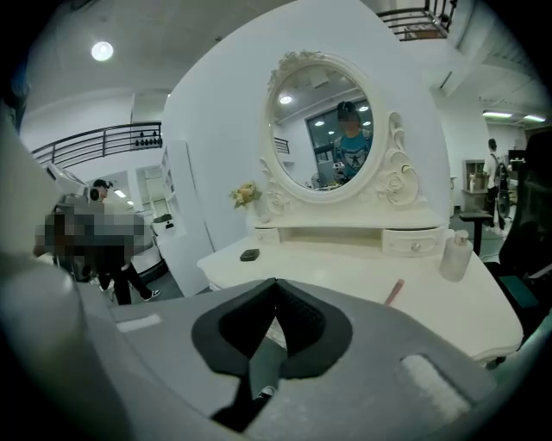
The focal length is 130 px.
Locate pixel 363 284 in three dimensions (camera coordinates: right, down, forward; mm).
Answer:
(196, 151, 239)

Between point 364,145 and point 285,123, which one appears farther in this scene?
point 285,123

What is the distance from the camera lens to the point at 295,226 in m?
0.50

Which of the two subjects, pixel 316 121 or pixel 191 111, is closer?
pixel 316 121

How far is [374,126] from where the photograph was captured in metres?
0.33

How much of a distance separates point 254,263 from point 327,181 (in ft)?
1.44

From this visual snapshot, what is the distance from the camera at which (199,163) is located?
3.962 feet

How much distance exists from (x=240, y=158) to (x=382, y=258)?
0.89m

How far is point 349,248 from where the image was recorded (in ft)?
1.30

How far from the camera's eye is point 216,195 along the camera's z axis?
114.2 centimetres

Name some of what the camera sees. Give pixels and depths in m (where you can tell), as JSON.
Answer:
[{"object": "thin pink stick", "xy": [394, 292]}, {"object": "white bottle", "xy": [454, 254]}, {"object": "small black compact", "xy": [248, 256], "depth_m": 0.479}]

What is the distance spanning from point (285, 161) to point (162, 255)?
155.7cm

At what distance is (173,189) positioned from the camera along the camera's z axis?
1302mm

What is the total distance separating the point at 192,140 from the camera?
119.7cm

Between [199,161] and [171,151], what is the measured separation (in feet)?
1.60

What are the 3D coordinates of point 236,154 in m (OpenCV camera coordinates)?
(-0.261, -0.423, 0.809)

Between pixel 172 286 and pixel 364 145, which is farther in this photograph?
pixel 172 286

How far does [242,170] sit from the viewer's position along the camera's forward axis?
81.9 cm
